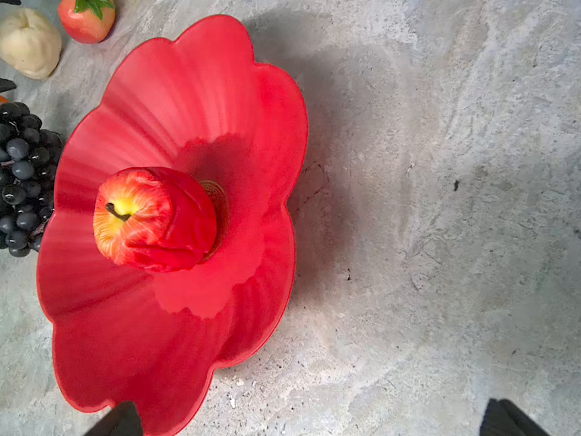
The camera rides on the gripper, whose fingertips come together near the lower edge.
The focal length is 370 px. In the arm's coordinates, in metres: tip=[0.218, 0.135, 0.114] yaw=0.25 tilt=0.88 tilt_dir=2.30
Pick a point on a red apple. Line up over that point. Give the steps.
Red apple: pixel (154, 214)
Spot straight below the gripper: (414, 377)
Gap right in the image ~ -0.133 m
Gap up in the image ~ 0.081 m
Image right, in the arm's axes = (cos(yaw), sin(yaw)) = (cos(0.25), sin(0.25)) = (0.969, 0.247)
Image up, in the arm's axes = (-sin(yaw), cos(yaw)) = (-0.247, 0.969)
Move = gap right * image right + gap up * image up = -0.133 * (0.969, 0.247) + 0.081 * (-0.247, 0.969) = (-0.149, 0.046) m
New position = tip + move = (0.218, 0.135) + (-0.149, 0.046) = (0.069, 0.181) m
Distance to move = sqrt((-0.149)**2 + 0.046**2) = 0.156 m
Already lined up (within 0.02 m)? 0.156 >= 0.02, so no
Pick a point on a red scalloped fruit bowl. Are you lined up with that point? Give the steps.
Red scalloped fruit bowl: pixel (198, 111)
Spot straight below the gripper: (414, 377)
Gap right in the image ~ -0.154 m
Gap up in the image ~ 0.177 m
Image right, in the arm's axes = (cos(yaw), sin(yaw)) = (cos(0.25), sin(0.25)) = (0.969, 0.247)
Image up, in the arm's axes = (-sin(yaw), cos(yaw)) = (-0.247, 0.969)
Move = gap right * image right + gap up * image up = -0.154 * (0.969, 0.247) + 0.177 * (-0.247, 0.969) = (-0.193, 0.133) m
New position = tip + move = (0.218, 0.135) + (-0.193, 0.133) = (0.025, 0.268) m
Distance to move = sqrt((-0.193)**2 + 0.133**2) = 0.234 m
Lined up (within 0.02 m)? 0.234 >= 0.02, so no
